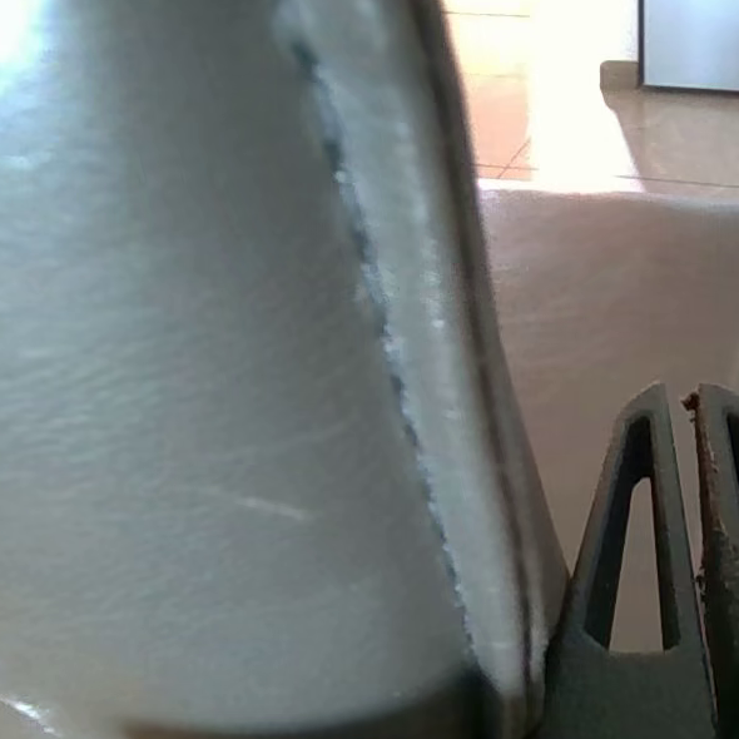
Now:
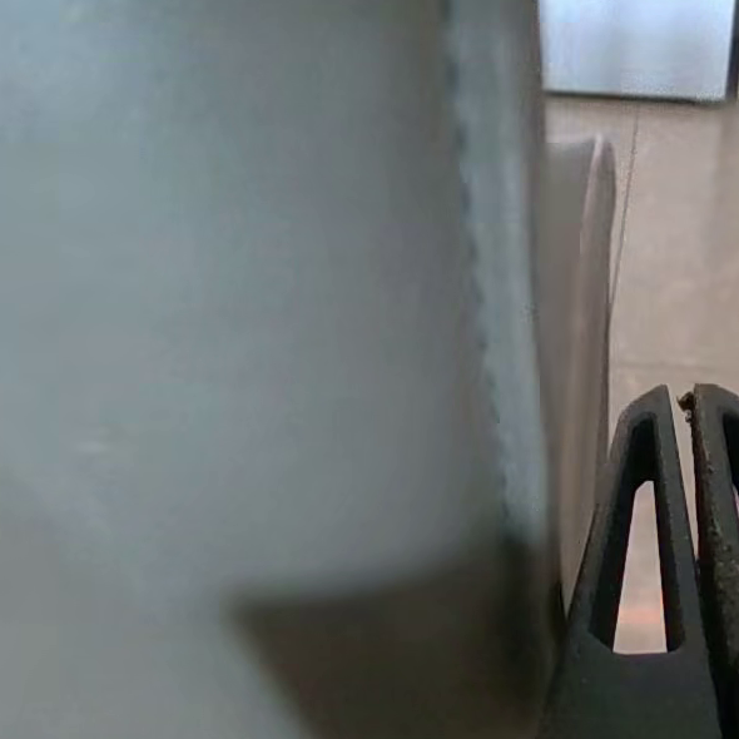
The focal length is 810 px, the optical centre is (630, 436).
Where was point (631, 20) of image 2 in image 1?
out of view
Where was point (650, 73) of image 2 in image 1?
out of view
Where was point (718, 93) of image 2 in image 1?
out of view
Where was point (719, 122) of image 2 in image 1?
out of view
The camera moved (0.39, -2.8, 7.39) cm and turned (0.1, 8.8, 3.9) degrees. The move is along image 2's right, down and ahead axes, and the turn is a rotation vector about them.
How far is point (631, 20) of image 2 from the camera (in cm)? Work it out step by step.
Match in image 1: out of view, so can't triangulate
Depth by eye ≈ 204.5 cm
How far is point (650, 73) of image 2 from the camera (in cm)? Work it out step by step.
Match in image 1: out of view, so can't triangulate
Depth by eye ≈ 212.3 cm
